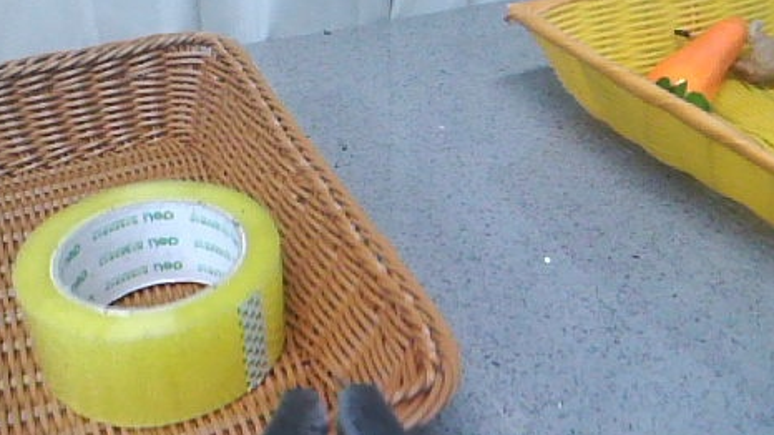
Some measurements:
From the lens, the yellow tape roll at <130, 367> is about 31.0 centimetres away.
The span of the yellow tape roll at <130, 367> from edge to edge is 10.1 centimetres.
